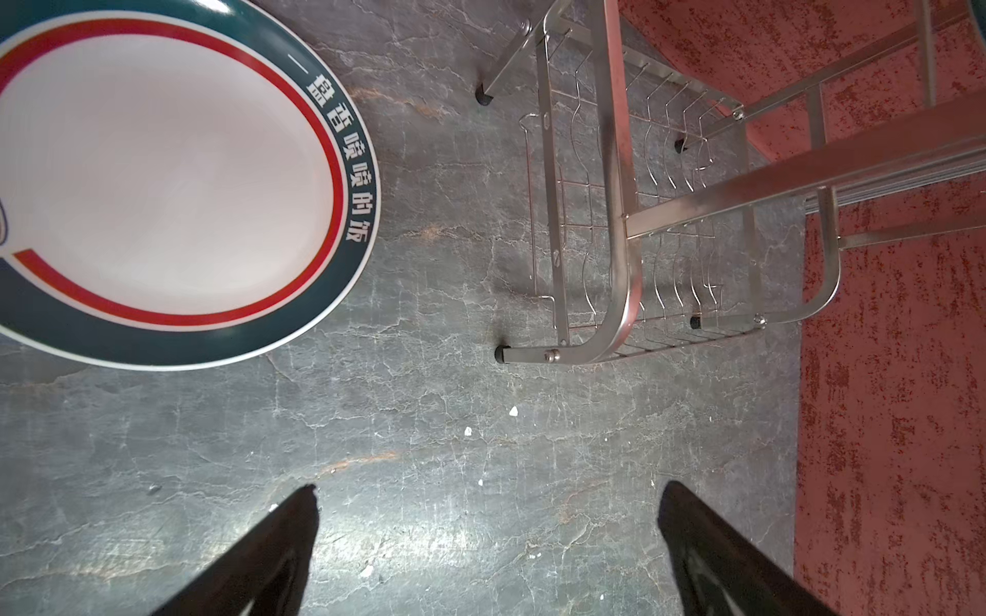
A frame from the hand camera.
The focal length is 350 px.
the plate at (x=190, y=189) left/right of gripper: left
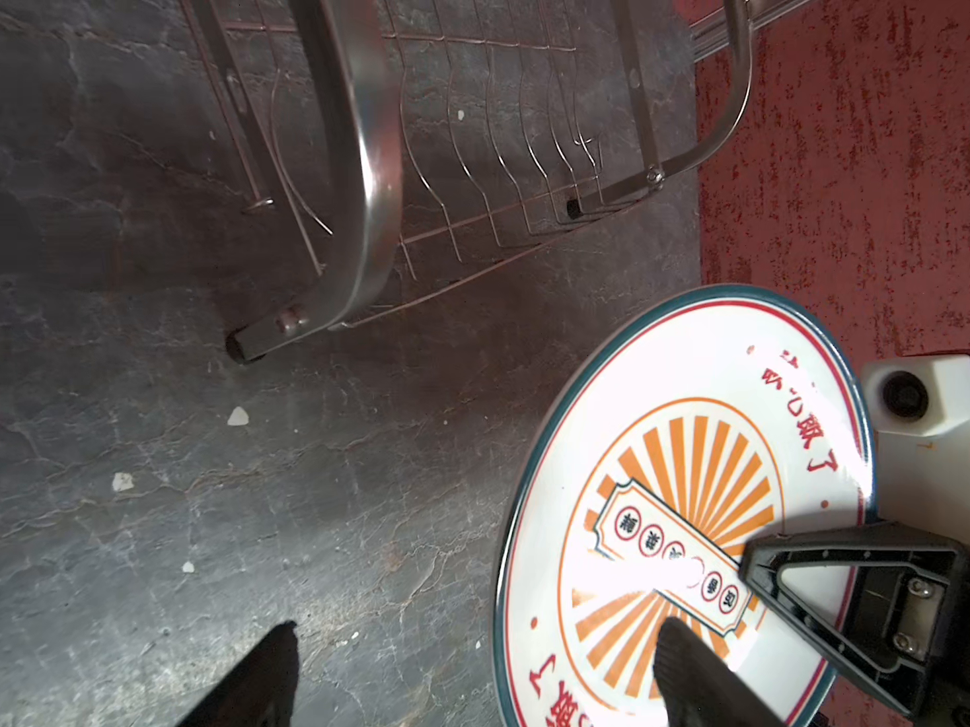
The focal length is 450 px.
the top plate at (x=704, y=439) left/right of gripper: right
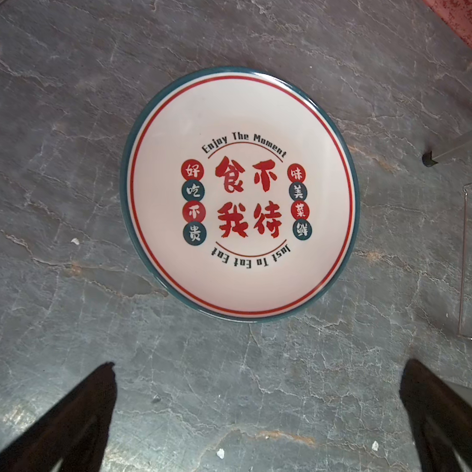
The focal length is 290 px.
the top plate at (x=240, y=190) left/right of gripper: left
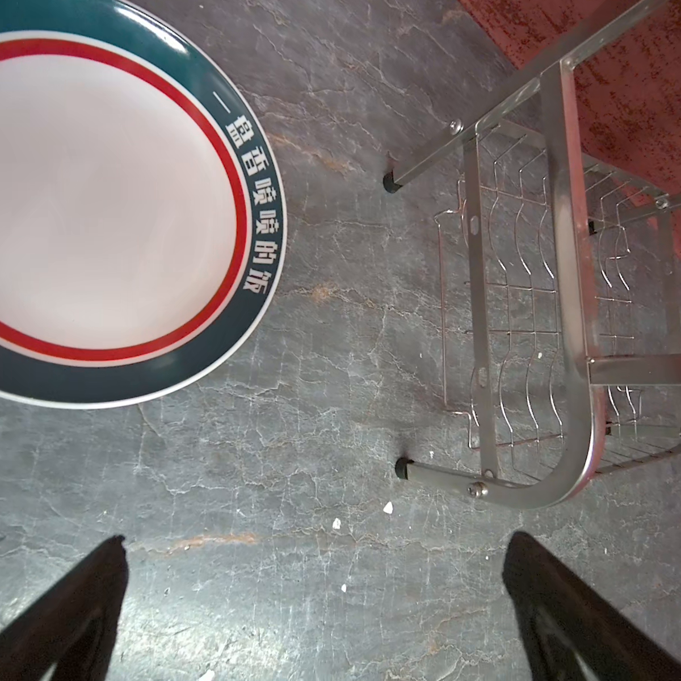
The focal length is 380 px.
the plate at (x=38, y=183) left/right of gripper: left
